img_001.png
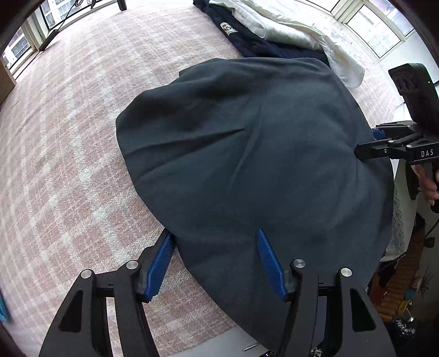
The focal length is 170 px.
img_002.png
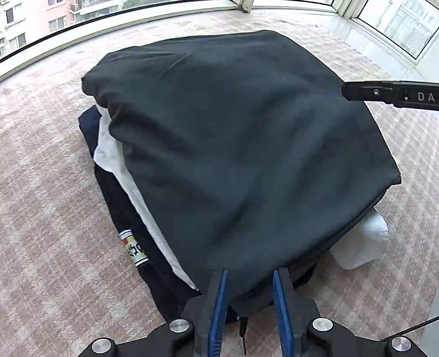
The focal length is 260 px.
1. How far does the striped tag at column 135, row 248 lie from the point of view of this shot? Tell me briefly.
Close to 18.8 centimetres.
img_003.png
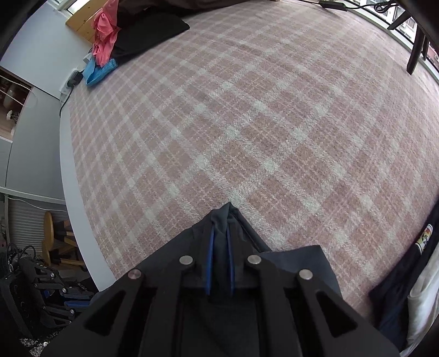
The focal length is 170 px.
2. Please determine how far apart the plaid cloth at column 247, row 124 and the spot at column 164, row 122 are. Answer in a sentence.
It's about 10.6 centimetres.
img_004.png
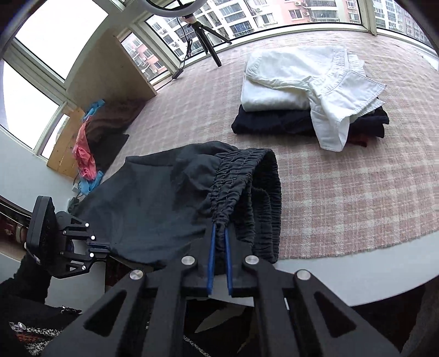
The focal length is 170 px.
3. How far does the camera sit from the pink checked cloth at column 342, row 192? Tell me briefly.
Depth: 16.7 centimetres.
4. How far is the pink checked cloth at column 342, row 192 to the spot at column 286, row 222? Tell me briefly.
roughly 8.4 centimetres
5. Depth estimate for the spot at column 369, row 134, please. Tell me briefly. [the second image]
Close to 21.5 centimetres.
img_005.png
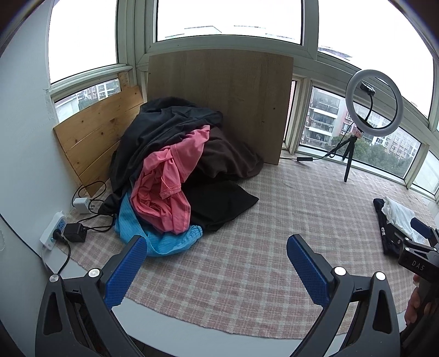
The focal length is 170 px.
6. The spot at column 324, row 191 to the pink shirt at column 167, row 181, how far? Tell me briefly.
Roughly 47.3 centimetres.
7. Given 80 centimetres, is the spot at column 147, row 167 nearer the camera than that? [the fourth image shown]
yep
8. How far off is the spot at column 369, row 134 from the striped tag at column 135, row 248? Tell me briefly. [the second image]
Roughly 23.0 centimetres in a straight line.
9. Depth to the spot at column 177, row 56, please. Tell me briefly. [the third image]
Roughly 22.7 centimetres.
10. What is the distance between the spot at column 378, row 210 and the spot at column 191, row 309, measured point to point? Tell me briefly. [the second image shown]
Just about 27.1 centimetres.
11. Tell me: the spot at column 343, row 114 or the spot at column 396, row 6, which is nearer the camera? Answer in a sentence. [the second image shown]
The spot at column 343, row 114 sits closer.
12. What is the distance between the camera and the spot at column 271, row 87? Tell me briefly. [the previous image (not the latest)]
Maybe 23.3 centimetres.
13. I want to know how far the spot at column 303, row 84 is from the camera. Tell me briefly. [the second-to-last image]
19.0 centimetres or so.
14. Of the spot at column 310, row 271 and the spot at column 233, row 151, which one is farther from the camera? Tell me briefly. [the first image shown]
The spot at column 233, row 151, by depth.
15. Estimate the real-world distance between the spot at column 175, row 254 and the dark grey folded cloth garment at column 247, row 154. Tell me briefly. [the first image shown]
Just about 9.4 centimetres.
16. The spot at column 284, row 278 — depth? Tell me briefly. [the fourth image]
Roughly 6.3 centimetres.
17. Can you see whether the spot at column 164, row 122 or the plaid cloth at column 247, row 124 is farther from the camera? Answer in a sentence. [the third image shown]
The spot at column 164, row 122 is further away.
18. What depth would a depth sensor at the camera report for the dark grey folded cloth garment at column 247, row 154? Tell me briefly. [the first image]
Depth: 12.2 centimetres.
